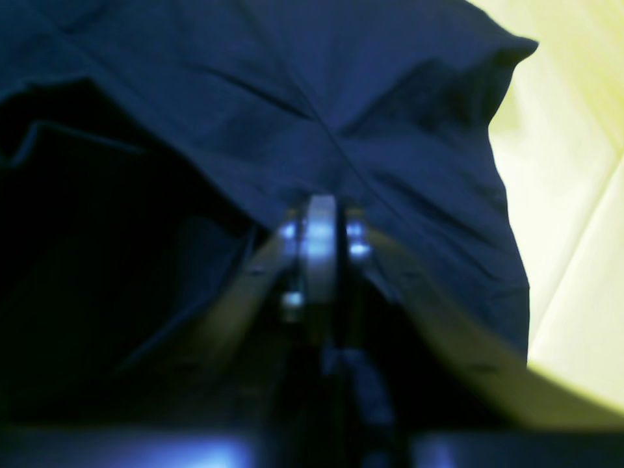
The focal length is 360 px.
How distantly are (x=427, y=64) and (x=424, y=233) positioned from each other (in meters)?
0.117

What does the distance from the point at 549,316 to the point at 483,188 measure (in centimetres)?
10.8

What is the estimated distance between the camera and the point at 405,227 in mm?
223

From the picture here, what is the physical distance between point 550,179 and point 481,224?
10.2 cm

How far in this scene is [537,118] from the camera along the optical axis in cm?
29.1

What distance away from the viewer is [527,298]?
0.239m

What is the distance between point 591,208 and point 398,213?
0.631 ft

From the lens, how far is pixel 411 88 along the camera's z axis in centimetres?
24.2

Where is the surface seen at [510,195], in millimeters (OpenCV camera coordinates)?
(153, -30, 267)

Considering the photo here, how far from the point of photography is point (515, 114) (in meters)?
0.284

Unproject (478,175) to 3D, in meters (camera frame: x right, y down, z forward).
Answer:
(0.118, -0.041, 0.248)

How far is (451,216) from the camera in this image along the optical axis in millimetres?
230

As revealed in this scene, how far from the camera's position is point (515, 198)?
268 millimetres

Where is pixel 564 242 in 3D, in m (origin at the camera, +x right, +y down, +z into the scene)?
(0.201, 0.006, 0.273)

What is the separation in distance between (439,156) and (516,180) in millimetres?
77

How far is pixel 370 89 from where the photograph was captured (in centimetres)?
23.5

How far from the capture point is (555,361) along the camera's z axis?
0.247m
